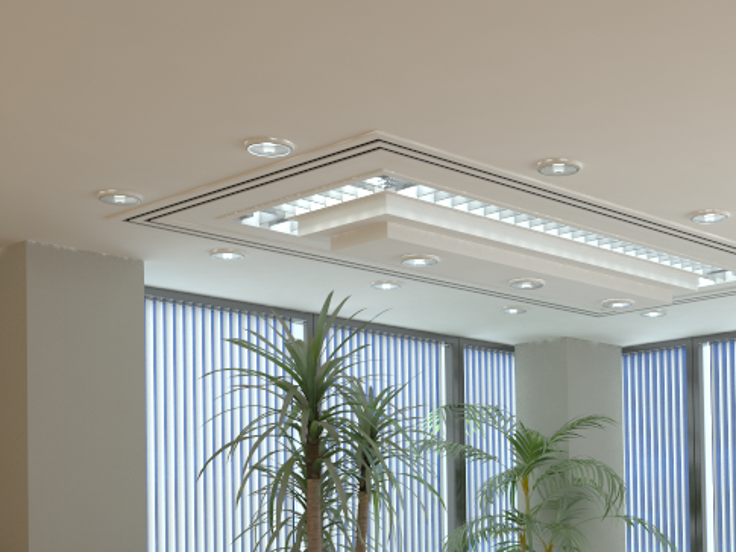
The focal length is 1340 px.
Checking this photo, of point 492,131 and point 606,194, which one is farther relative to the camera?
point 606,194

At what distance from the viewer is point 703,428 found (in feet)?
37.6

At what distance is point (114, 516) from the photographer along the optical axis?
8.32m

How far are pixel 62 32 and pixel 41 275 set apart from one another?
334cm

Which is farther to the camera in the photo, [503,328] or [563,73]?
[503,328]

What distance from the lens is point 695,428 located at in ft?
37.6

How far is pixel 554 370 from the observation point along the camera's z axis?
1164cm

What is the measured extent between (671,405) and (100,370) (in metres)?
5.55

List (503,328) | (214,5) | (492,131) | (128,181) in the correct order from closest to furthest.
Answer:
1. (214,5)
2. (492,131)
3. (128,181)
4. (503,328)

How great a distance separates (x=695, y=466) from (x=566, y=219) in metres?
4.53

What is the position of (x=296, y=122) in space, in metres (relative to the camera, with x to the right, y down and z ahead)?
(-0.30, -0.65, 6.11)

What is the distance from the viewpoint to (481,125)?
20.0 feet

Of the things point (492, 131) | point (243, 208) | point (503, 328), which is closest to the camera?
point (492, 131)

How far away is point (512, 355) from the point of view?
12222mm

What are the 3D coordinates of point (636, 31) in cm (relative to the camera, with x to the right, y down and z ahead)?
(98, -89, 504)

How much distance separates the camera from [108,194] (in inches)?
285

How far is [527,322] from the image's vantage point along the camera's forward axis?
10926 millimetres

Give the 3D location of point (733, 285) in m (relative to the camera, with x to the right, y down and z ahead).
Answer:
(2.60, 0.05, 9.46)

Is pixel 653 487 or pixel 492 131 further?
pixel 653 487

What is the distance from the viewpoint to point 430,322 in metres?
10.9

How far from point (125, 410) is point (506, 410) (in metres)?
4.56

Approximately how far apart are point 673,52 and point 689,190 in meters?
1.96

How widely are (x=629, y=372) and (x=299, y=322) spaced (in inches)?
134
